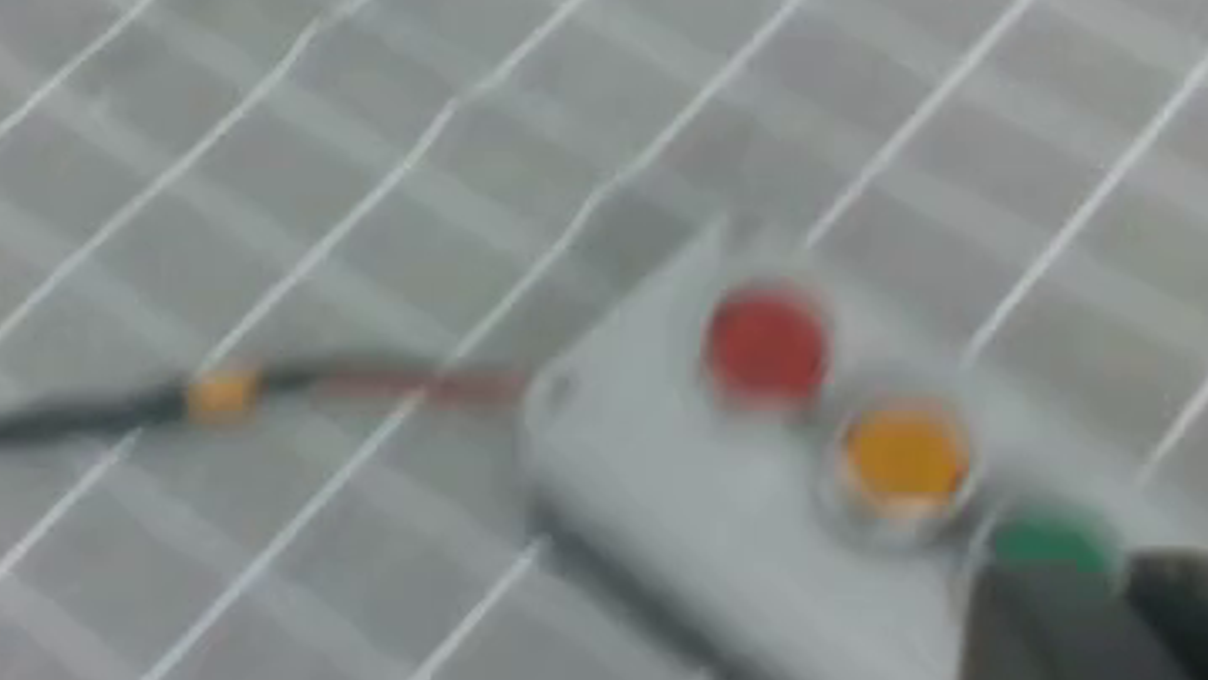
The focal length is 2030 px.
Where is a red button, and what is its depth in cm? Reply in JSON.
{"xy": [765, 345], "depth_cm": 41.3}
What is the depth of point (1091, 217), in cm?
49.9
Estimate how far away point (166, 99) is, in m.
0.555
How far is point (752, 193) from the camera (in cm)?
51.6
